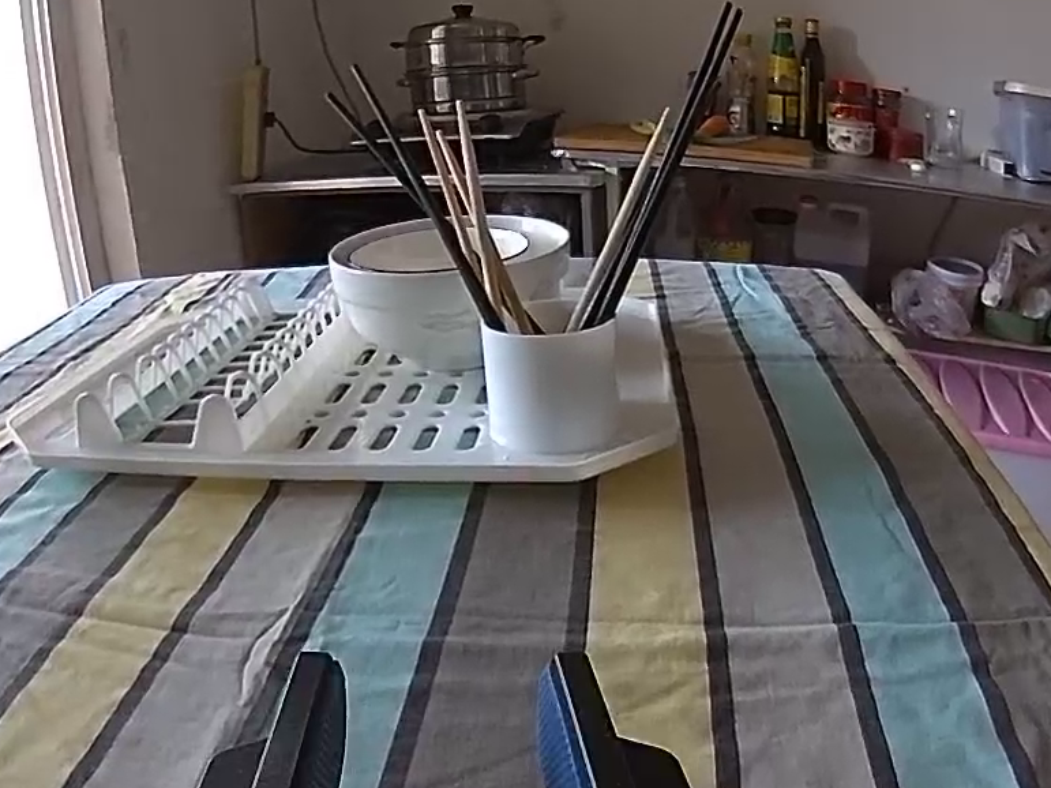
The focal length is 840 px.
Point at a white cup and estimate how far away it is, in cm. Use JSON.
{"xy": [551, 387], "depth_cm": 39.0}
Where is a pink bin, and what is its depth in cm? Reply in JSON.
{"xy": [1008, 415], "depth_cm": 123.6}
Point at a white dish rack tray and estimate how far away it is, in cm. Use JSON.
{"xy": [115, 442], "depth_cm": 45.2}
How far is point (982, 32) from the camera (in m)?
1.26
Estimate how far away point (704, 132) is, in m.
1.36
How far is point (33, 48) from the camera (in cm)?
121.2
